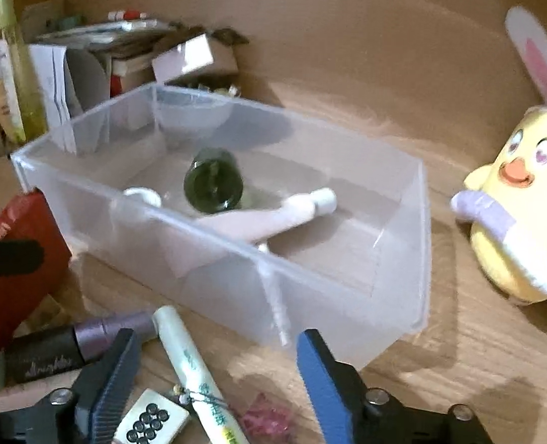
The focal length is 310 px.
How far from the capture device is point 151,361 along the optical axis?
149mm

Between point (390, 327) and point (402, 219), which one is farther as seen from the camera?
point (402, 219)

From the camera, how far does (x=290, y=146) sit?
0.856 ft

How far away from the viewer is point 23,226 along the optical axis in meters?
0.133

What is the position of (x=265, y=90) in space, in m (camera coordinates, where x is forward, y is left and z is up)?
(0.357, 0.004, 0.161)

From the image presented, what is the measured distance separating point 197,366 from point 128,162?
0.682ft

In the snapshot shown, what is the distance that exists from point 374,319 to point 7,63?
410 mm

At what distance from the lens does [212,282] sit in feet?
0.487

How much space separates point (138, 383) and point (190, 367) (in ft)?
0.112

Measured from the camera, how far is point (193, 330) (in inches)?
6.68

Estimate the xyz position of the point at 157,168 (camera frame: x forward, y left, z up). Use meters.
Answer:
(0.290, 0.113, 0.055)

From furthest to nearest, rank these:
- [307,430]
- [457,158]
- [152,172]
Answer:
[457,158]
[152,172]
[307,430]

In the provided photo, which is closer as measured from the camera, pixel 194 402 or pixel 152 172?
pixel 194 402

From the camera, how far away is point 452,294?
0.740 feet

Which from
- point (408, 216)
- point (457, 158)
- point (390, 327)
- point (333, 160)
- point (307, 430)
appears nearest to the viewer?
point (390, 327)

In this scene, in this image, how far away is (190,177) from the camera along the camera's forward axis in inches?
8.03

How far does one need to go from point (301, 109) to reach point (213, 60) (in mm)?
122

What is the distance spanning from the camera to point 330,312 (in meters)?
0.124

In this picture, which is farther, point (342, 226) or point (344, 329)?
point (342, 226)

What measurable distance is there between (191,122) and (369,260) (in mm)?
203

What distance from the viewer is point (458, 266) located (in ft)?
0.832

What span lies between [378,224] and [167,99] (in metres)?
0.229

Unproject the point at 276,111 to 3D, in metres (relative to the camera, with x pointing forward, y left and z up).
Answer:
(0.246, -0.005, 0.091)
